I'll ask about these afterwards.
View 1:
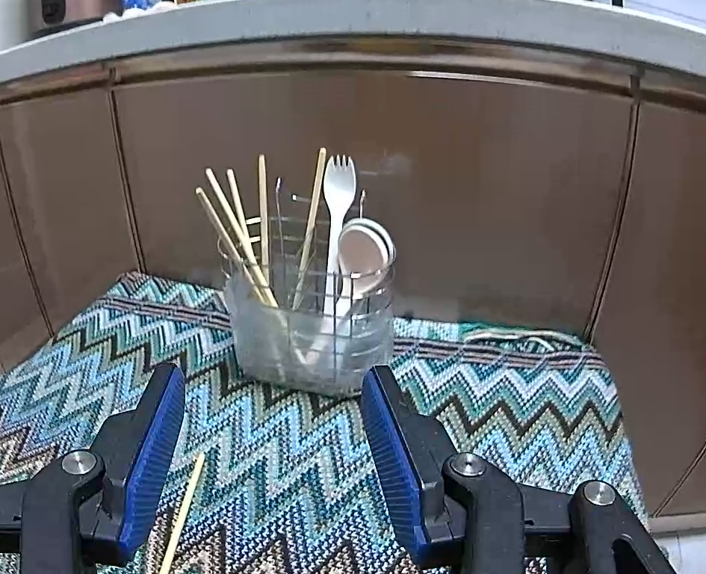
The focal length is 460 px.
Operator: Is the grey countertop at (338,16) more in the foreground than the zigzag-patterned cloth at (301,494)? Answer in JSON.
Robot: {"answer": false}
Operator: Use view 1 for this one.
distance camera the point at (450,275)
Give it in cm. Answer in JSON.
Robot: {"answer_cm": 48.5}
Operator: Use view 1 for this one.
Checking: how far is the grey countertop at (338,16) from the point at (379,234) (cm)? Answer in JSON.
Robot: {"answer_cm": 20.1}
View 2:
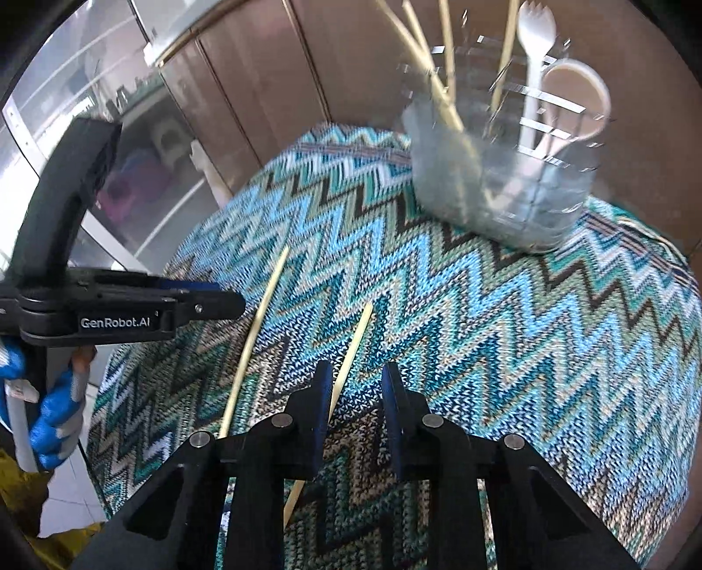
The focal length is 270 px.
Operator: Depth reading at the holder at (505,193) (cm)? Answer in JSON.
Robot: {"answer_cm": 15.4}
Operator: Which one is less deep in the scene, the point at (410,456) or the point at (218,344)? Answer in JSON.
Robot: {"answer": "point at (410,456)"}
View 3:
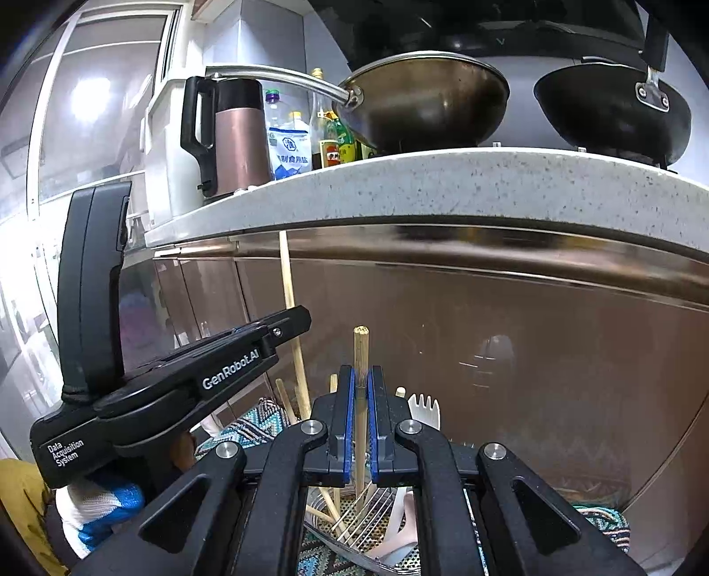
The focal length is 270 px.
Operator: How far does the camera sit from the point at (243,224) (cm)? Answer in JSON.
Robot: {"answer_cm": 29.1}
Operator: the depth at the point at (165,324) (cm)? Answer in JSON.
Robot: {"answer_cm": 90.2}
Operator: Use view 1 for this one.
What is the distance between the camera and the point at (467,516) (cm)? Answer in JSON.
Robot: {"answer_cm": 7.3}
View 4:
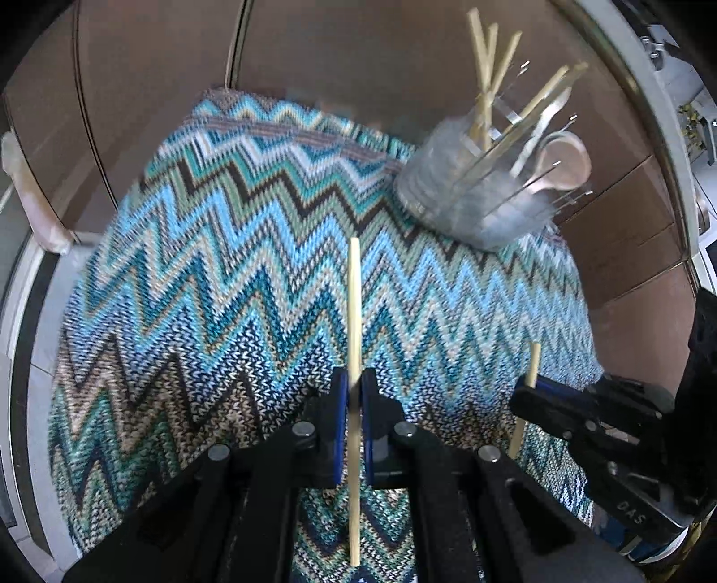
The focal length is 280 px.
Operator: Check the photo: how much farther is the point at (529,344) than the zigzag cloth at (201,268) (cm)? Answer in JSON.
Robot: {"answer_cm": 8.8}
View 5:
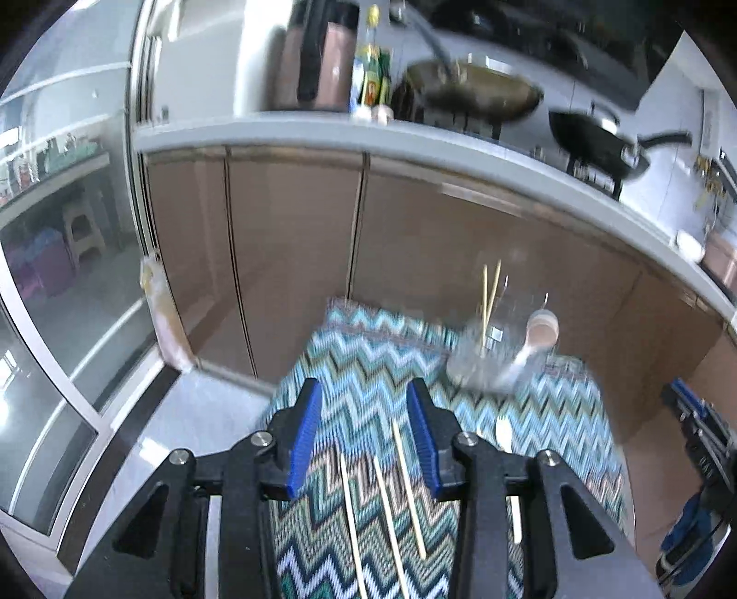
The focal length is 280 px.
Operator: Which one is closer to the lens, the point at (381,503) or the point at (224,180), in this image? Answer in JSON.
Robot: {"answer": "point at (381,503)"}
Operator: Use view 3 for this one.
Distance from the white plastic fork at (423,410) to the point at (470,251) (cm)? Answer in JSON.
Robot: {"answer_cm": 10.8}
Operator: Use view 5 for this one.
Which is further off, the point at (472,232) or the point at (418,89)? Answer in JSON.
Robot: {"answer": "point at (418,89)"}
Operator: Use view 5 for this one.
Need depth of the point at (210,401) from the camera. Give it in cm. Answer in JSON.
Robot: {"answer_cm": 82.5}
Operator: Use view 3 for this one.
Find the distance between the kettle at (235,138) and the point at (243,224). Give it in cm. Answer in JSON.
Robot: {"answer_cm": 23.1}
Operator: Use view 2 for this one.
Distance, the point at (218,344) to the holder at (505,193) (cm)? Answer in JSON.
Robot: {"answer_cm": 24.7}
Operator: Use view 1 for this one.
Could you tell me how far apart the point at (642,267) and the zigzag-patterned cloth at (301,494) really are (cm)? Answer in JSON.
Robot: {"answer_cm": 40.7}
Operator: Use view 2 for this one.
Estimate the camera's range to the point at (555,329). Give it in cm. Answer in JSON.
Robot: {"answer_cm": 15.1}
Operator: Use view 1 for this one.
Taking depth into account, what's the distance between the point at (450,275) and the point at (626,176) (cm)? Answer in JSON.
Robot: {"answer_cm": 21.5}
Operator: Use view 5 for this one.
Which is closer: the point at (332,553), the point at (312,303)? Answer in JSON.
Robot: {"answer": "point at (332,553)"}
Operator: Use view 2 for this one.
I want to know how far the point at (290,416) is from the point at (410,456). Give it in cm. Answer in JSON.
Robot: {"answer_cm": 3.9}
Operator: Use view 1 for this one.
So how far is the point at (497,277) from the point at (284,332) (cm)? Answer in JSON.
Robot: {"answer_cm": 23.8}
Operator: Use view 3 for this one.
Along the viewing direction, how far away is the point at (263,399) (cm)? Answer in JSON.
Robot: {"answer_cm": 44.3}
